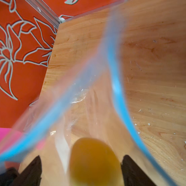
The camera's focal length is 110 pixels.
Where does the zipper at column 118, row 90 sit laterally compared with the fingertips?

The left/right displacement of the zipper at column 118, row 90 relative to the tool tip is 101 millimeters to the right.

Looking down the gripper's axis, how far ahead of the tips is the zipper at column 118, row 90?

The gripper's remaining advance to be level with the zipper at column 118, row 90 is 217 millimeters.

